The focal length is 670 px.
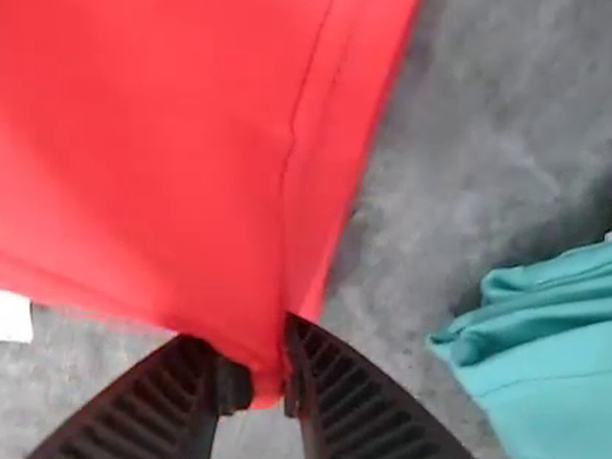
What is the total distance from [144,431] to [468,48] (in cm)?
11.2

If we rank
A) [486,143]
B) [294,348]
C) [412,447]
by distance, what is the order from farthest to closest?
1. [486,143]
2. [294,348]
3. [412,447]

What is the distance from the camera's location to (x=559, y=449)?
0.163 meters

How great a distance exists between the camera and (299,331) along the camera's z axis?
131mm

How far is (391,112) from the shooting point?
6.51 inches

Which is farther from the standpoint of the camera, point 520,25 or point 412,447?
point 520,25

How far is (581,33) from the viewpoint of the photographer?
157mm

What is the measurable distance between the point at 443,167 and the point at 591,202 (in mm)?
40

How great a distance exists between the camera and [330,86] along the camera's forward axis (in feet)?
0.488

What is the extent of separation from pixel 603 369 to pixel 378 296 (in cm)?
6.2

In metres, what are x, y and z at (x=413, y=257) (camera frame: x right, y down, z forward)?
(0.029, 0.008, 0.184)

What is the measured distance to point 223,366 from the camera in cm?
12.2

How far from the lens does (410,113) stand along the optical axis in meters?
0.166

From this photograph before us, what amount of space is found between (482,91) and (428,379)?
3.45 inches

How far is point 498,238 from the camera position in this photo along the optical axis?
0.181m

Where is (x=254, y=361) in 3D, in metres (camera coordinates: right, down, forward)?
(-0.010, 0.025, 0.129)

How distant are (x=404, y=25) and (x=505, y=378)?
0.266 ft

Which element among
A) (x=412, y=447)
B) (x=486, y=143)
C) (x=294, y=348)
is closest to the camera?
(x=412, y=447)

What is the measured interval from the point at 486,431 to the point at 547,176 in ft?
0.282

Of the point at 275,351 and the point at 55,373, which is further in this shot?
the point at 55,373

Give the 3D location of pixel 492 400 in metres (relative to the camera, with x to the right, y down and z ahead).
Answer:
(0.043, 0.040, 0.160)

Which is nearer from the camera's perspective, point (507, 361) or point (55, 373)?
point (507, 361)

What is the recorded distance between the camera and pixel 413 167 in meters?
0.172
